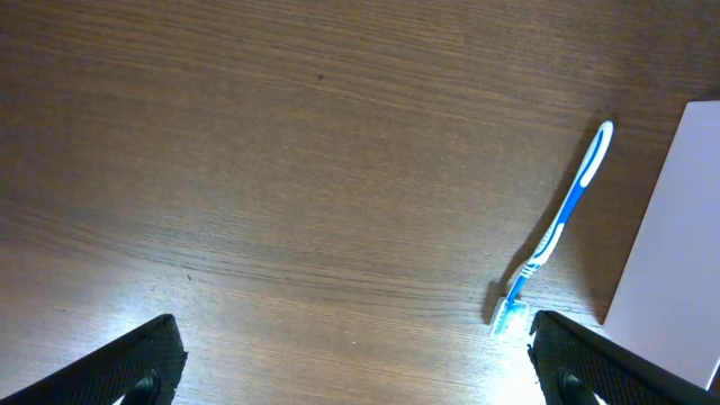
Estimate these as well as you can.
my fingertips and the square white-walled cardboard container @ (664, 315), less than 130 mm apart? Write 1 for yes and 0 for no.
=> 0
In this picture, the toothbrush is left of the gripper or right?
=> right
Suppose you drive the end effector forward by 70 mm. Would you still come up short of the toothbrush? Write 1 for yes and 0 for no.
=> 1
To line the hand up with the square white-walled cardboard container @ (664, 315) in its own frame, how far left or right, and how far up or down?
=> right: 201 mm, down: 100 mm
